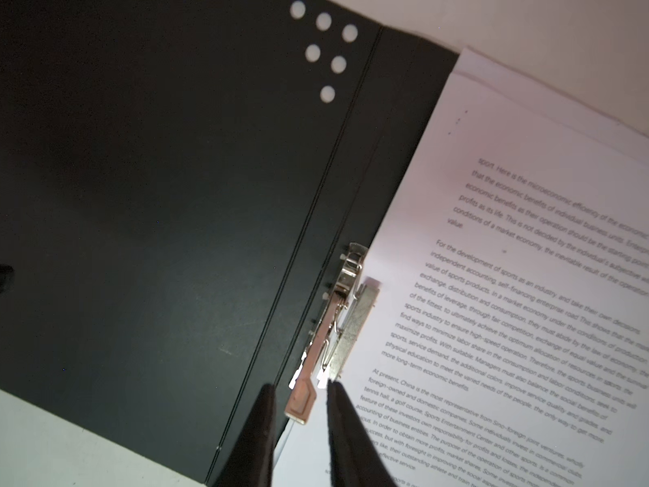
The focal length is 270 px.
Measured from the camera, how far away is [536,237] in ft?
0.541

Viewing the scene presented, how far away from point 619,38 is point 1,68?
1.108 ft

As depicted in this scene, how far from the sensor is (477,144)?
153mm

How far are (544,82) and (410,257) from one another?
0.349ft

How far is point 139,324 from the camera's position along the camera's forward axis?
0.175m

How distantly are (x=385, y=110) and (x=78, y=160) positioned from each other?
0.186m

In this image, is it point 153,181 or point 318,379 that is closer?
point 153,181

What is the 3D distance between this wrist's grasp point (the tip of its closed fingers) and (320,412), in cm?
10.7

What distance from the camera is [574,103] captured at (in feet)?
0.501

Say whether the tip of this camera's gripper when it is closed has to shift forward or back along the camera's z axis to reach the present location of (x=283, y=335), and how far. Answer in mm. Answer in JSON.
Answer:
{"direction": "forward", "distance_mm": 83}

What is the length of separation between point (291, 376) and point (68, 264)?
16.5 centimetres

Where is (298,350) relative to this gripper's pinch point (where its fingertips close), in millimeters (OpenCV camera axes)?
(-8, 15, 84)

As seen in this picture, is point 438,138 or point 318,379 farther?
point 318,379

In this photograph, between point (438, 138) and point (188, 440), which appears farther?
point (188, 440)

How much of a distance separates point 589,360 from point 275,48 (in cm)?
24.7

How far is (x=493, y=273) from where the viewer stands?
0.168 metres

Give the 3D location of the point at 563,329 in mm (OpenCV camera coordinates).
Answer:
(139, 47, 175)

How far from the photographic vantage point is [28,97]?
0.485 feet

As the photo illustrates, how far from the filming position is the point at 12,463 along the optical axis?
200mm

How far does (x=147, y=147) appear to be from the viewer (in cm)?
15.4

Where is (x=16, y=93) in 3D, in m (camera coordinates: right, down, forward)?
(-0.188, -0.086, 0.147)

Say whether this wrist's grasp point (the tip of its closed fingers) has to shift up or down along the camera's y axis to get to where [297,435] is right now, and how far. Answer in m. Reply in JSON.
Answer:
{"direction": "down", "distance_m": 0.075}

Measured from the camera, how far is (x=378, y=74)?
5.85 inches

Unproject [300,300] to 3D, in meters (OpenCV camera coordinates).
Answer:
(-0.016, 0.034, 0.172)

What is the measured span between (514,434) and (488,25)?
0.737 ft
